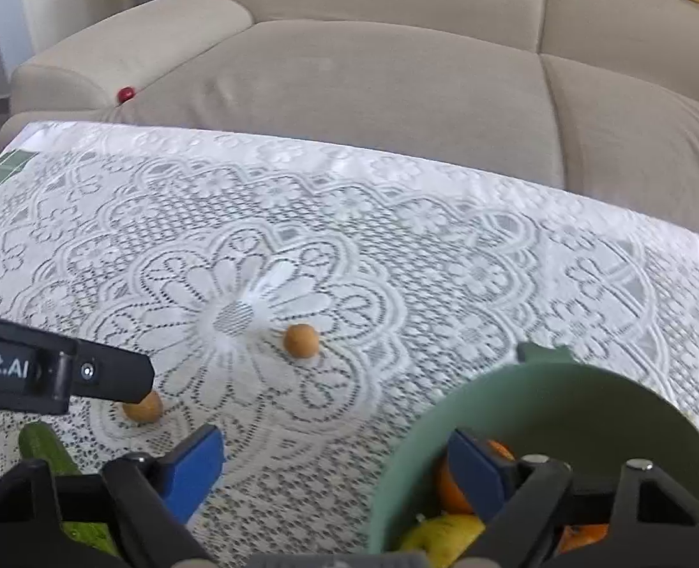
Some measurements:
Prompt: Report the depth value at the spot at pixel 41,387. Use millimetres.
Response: 93 mm

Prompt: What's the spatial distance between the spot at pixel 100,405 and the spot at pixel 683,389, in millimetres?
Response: 451 mm

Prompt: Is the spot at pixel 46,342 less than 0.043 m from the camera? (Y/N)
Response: N

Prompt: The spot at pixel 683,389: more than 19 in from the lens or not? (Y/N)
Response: N

